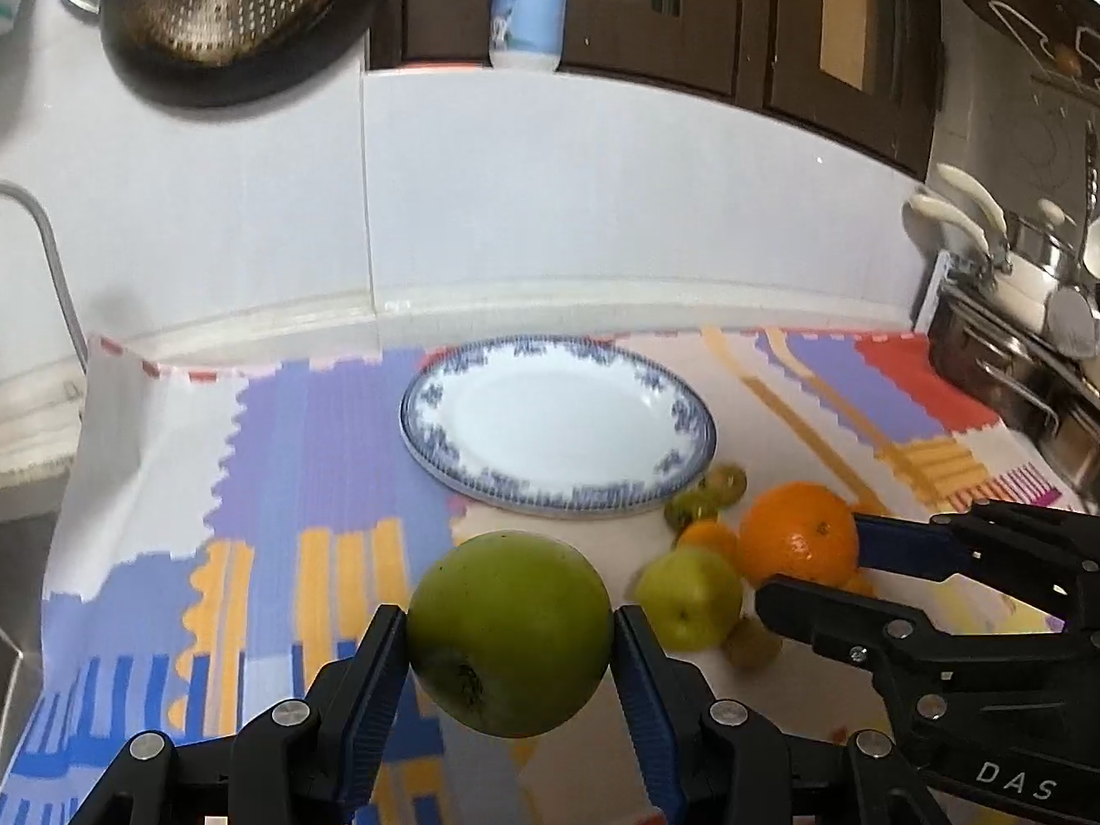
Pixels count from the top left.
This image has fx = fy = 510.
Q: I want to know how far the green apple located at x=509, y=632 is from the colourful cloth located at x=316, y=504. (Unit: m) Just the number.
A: 0.222
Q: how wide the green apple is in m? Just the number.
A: 0.045
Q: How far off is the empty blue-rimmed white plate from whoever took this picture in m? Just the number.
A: 0.347
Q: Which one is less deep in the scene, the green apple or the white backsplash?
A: green apple
